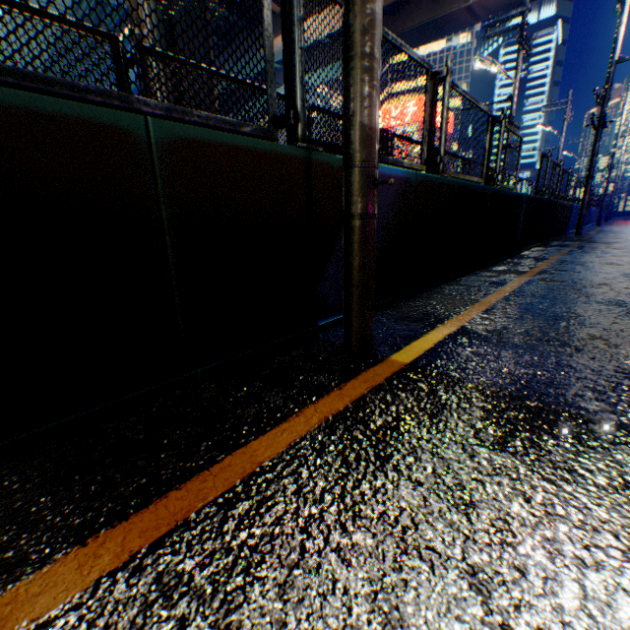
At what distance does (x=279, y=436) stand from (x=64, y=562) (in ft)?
2.37

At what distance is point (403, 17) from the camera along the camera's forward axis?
67.4 ft

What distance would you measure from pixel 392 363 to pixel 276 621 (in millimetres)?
1428

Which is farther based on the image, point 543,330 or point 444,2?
point 444,2

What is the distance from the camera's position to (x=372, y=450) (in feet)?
4.02

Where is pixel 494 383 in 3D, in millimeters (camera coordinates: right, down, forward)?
(967, 368, 1695)

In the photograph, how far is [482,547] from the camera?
854mm

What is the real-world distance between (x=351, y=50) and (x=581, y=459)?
6.93 feet

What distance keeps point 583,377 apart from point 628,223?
36.2 m

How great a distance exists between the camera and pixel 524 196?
7.36 m

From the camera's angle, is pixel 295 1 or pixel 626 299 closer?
pixel 295 1

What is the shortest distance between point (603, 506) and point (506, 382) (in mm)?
784

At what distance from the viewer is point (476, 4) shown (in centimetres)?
1803

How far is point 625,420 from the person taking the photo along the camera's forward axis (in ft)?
4.46

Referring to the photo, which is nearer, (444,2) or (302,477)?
(302,477)

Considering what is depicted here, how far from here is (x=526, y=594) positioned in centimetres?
75

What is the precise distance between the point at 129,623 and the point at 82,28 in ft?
13.9

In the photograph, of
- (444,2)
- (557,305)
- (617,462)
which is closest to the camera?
(617,462)

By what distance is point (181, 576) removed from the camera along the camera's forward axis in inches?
31.7

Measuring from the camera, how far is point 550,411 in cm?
144

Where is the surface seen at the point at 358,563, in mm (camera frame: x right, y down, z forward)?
(114, 649, 823)

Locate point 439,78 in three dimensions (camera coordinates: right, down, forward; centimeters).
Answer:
(148, -281, 373)

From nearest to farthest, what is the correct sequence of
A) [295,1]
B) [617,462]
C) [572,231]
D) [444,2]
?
[617,462] → [295,1] → [572,231] → [444,2]
